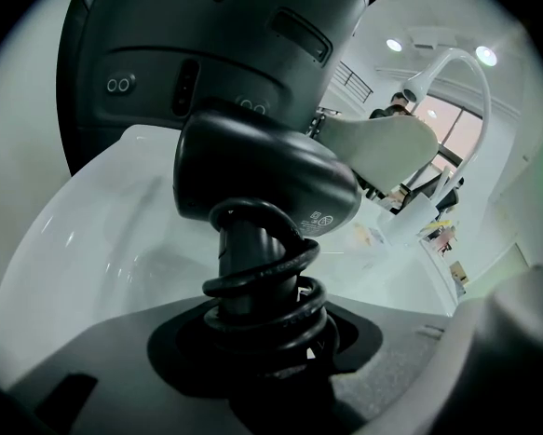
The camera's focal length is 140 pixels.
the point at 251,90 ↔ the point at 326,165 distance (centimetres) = 22
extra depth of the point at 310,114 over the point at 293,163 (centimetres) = 20
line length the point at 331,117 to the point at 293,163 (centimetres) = 51
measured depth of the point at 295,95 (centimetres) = 22
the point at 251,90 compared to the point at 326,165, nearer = point at 326,165
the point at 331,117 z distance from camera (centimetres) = 42
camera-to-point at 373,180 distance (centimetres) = 44
